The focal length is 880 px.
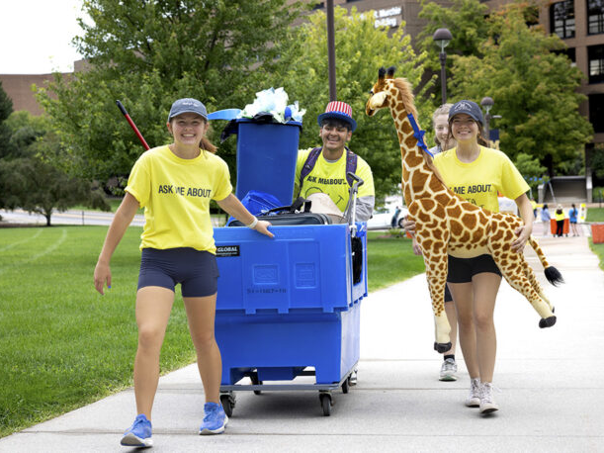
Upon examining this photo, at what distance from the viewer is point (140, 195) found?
492 cm

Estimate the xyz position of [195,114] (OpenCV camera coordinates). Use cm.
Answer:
(-61, -64, 504)

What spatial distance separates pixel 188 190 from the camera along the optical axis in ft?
16.5

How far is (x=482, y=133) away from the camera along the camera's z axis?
233 inches

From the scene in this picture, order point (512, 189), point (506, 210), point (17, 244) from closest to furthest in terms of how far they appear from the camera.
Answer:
point (512, 189)
point (506, 210)
point (17, 244)

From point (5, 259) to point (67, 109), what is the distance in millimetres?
5850

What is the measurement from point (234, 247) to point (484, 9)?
72.2 metres

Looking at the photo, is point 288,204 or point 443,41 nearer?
point 288,204

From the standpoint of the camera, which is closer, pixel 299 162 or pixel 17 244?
pixel 299 162

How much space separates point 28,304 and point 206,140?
9222 millimetres

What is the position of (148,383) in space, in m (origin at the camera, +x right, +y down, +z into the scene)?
(-0.85, 0.87, 4.86)

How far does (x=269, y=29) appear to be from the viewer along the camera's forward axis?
21714mm

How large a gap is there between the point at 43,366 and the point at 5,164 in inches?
2425

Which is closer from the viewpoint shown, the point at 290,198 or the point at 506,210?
the point at 290,198

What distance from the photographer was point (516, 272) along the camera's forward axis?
5.56m

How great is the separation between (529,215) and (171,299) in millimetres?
2302

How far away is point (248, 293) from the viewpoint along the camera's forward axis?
17.9 feet

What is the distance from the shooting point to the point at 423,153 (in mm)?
5692

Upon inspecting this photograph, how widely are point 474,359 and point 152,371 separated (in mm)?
2241

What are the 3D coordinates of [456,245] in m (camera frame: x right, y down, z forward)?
(0.98, 0.12, 5.60)

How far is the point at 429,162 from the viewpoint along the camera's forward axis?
5.68m

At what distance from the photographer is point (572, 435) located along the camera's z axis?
495cm

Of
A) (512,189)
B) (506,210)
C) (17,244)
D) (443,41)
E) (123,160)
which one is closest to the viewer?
(512,189)
